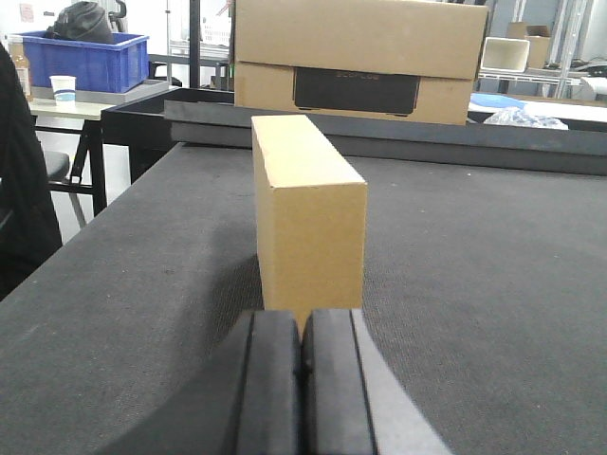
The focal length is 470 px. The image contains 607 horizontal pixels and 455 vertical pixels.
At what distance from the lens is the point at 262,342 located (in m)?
0.094

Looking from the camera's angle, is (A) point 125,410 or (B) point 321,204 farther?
(A) point 125,410

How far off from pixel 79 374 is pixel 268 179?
0.636 feet

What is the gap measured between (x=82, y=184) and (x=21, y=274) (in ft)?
1.787

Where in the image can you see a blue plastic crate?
[81,61]

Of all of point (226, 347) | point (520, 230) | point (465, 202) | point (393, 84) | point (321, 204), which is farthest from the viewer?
point (393, 84)

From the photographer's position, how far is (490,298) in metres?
0.471

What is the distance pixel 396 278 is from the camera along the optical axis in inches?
19.40

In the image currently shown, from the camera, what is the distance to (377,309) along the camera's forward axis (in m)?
0.434

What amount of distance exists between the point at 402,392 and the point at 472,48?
959 mm

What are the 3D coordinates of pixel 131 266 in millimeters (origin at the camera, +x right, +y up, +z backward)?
(-162, -59, -472)

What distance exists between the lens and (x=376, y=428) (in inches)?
2.87

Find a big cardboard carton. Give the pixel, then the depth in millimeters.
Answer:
(355, 61), 913 millimeters

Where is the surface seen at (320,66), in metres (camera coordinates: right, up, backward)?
(0.053, 0.275, -0.914)

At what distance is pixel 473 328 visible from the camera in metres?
0.419

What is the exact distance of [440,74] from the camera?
93.0 centimetres

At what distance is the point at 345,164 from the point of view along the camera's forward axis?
0.949 feet

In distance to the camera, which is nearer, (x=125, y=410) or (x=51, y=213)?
(x=125, y=410)

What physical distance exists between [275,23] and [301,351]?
0.872 meters
